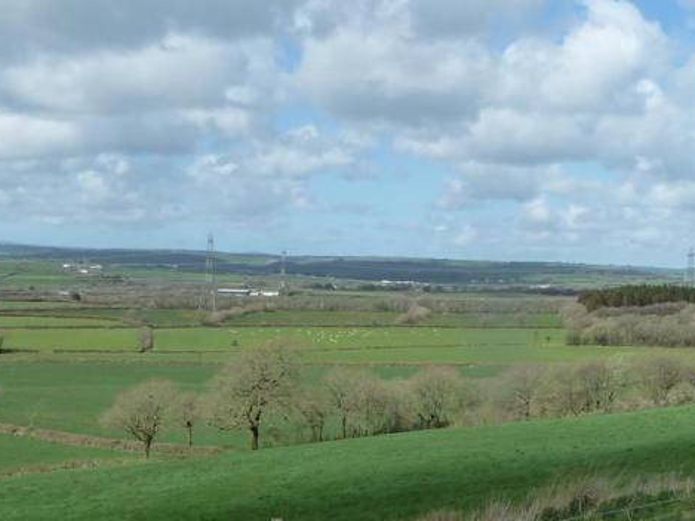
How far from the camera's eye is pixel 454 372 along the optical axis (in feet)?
248

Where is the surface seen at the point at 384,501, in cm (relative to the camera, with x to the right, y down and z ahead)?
(119, 751, 2940)

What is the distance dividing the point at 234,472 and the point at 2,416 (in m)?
37.4

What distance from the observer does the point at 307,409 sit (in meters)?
69.7

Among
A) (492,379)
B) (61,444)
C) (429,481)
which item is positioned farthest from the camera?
(492,379)

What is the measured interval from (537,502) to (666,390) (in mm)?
50465

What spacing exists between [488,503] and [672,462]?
7849 millimetres

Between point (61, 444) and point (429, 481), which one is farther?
point (61, 444)

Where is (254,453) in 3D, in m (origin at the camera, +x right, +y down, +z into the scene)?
(-4.28, 9.21, 45.69)

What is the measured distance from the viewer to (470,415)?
7283 cm

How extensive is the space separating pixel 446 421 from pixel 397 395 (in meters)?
4.43

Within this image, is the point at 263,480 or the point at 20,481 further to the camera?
the point at 20,481

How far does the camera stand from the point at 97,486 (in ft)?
131

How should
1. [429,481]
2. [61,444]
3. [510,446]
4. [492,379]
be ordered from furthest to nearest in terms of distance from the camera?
[492,379] → [61,444] → [510,446] → [429,481]

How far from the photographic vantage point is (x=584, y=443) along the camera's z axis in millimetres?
37650

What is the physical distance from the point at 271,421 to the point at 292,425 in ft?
8.79

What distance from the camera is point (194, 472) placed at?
40666 millimetres

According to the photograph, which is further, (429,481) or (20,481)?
(20,481)

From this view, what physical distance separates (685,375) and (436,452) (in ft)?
125

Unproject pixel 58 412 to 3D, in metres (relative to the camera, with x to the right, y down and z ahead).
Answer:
(-20.30, 10.98, 71.06)

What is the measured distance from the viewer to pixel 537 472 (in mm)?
31786

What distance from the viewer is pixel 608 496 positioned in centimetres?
2076

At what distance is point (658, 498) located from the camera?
64.1 feet
